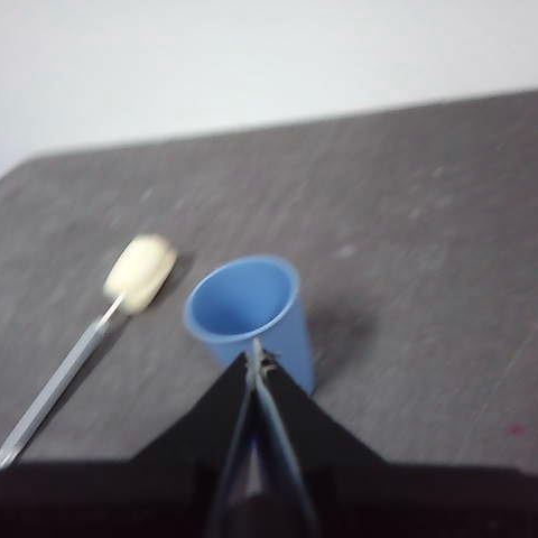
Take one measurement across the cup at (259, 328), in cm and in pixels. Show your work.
Physical size ≈ 7.7 cm
Opposite edges: (198, 339), (305, 320)
Size in the image = √((305 − 198)² + (339 − 320)²) = 109 px
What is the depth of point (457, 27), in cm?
63.7
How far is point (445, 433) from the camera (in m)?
0.35
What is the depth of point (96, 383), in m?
0.48
